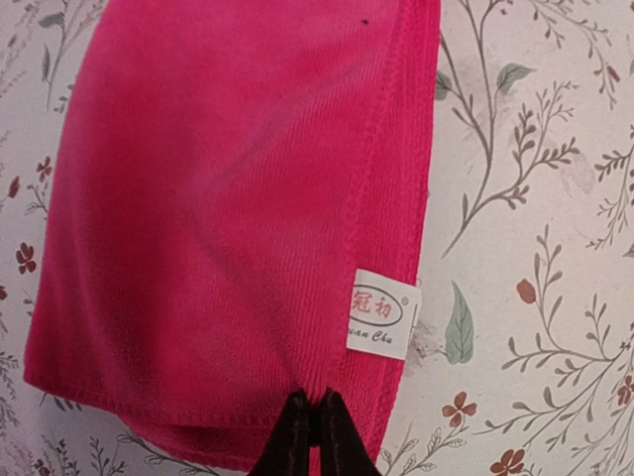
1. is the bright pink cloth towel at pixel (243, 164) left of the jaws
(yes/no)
yes
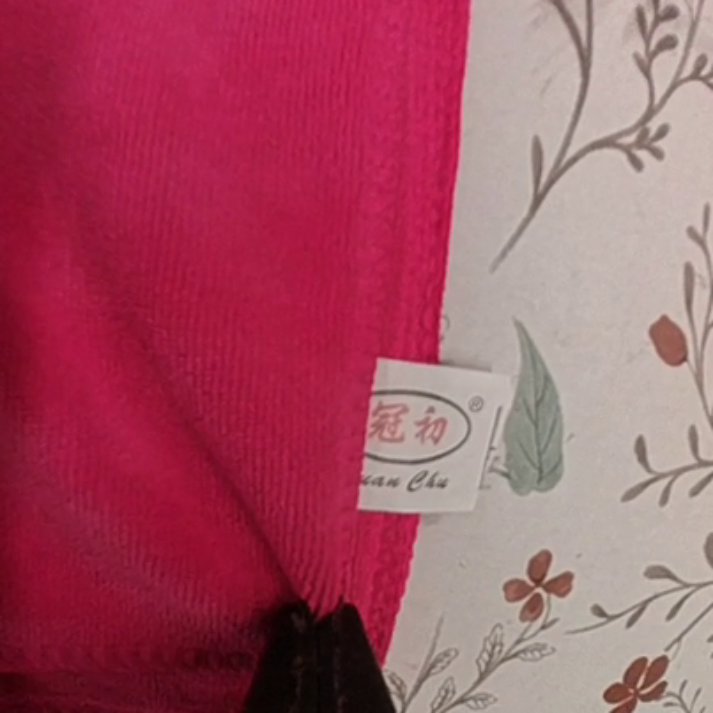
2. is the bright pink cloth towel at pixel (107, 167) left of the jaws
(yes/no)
yes
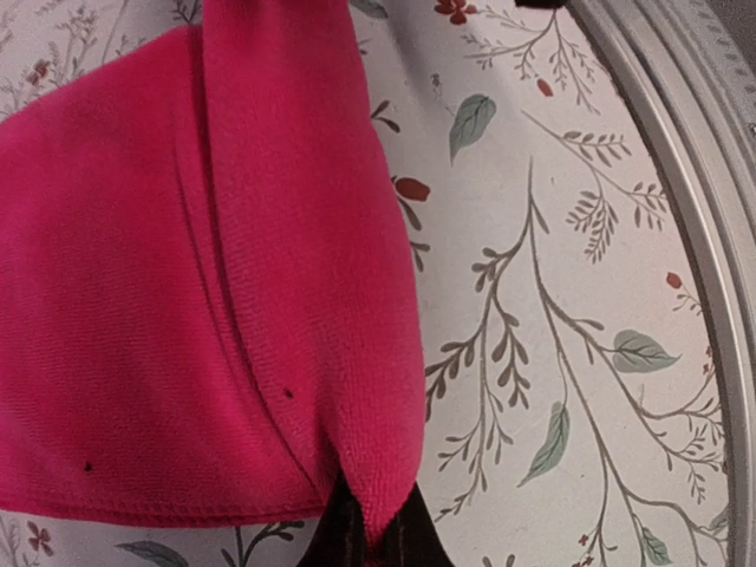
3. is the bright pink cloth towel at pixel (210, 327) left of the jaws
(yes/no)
yes
